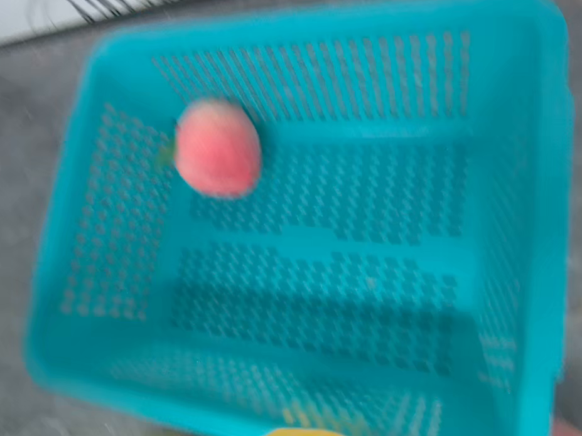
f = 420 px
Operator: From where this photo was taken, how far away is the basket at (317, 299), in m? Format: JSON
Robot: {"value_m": 0.350}
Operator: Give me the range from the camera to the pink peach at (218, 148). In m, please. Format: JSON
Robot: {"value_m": 0.349}
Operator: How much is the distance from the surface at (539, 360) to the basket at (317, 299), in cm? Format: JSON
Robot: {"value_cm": 18.6}
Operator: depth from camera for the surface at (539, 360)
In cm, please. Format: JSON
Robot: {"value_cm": 19.2}
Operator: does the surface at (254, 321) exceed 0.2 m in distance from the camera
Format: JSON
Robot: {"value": true}
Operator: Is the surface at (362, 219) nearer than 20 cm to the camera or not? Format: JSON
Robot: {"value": false}
